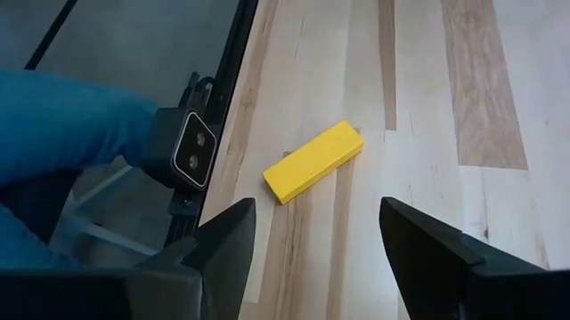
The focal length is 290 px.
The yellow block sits eight inches from the camera.
